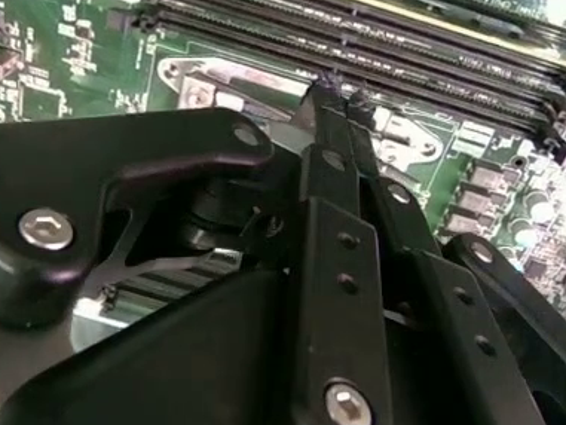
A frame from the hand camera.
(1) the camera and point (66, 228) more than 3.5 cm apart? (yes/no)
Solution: Yes
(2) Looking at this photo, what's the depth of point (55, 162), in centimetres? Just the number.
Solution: 8.2
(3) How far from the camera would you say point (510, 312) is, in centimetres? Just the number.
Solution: 10.7
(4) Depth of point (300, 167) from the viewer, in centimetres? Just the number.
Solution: 11.6
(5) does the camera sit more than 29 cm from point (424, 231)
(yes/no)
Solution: No
